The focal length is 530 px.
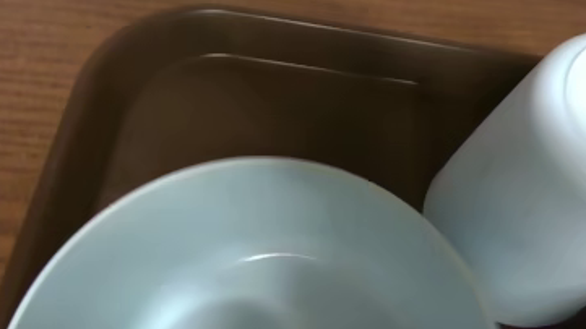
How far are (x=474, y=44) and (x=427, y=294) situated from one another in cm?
13.6

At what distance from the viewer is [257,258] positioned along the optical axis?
175mm

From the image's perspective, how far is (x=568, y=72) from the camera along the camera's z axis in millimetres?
127

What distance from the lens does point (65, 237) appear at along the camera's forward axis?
0.19 meters

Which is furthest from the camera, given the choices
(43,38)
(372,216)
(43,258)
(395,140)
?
(43,38)

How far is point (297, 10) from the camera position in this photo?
0.25 meters

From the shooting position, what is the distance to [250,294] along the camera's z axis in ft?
0.57

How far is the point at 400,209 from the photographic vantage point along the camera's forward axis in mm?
152

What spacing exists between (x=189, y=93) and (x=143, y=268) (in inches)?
3.38

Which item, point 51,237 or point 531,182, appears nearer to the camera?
point 531,182

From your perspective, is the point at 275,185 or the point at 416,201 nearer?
the point at 275,185

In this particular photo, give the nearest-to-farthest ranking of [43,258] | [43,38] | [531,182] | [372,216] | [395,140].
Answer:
[531,182] < [372,216] < [43,258] < [395,140] < [43,38]

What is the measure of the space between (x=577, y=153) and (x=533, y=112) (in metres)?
0.01

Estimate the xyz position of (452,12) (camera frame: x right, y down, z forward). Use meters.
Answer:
(0.076, -0.073, 0.250)

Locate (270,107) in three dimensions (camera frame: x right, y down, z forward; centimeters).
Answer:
(-0.8, -2.3, 22.3)

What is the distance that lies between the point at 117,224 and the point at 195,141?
0.224 feet

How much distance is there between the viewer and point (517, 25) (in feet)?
0.81

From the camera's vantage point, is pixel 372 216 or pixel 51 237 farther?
pixel 51 237

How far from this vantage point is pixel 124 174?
0.680 feet

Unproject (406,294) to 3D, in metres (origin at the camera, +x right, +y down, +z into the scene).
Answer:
(0.035, 0.040, 0.158)

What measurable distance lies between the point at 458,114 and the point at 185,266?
0.13 meters

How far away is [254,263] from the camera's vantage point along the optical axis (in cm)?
17.6

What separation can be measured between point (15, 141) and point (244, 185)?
0.10 metres
